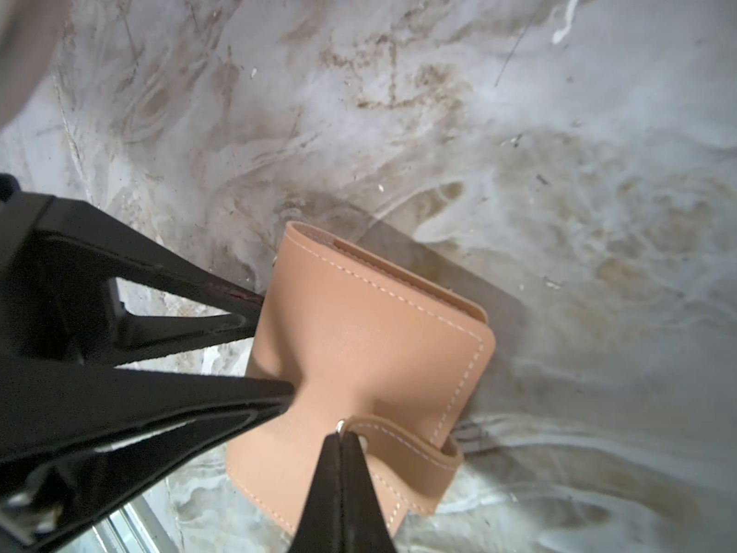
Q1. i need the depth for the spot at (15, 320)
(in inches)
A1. 3.0 in

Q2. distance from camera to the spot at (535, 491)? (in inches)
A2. 3.9 in

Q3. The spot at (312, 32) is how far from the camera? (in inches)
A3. 4.5 in

